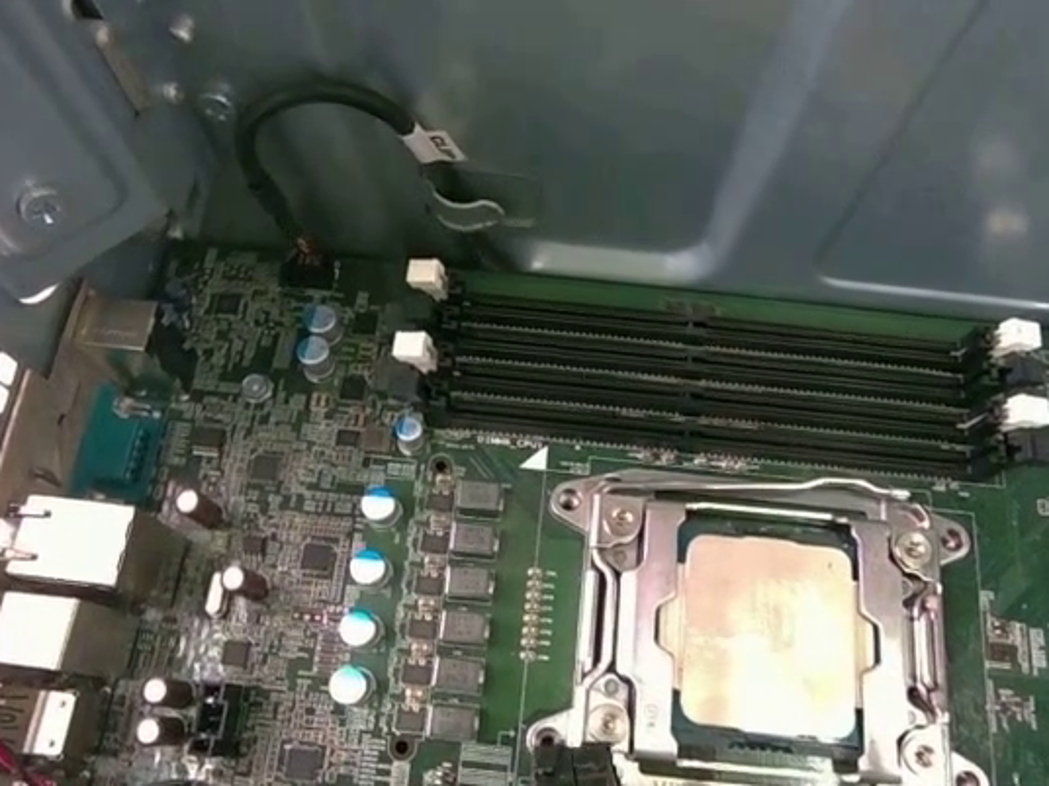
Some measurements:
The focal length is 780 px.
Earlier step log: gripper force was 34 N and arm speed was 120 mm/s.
Measure the width of the cpu at (x=762, y=638) from the image. Answer in meters. No need to be exact. Tell me briefly.
Something like 0.04 metres.
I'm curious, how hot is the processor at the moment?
Can't tell from a photo.
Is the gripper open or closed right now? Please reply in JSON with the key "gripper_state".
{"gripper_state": "not visible"}
What's the z-distance of the motherboard at (x=294, y=564) from the camera, in meters? No need to be exact. Tell me briefly.
Depth: 0.18 metres.
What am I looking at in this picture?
It shows the inside of a computer case, with a green motherboard carrying a processor in its socket, a row of black memory slots and various ports and components.
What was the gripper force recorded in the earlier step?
The gripper force was 34 N.
How far is the cpu at (x=762, y=638) from me, looking through this camera, in meters? No need to be exact. Tell me briefly.
Somewhere near 0.17 metres.
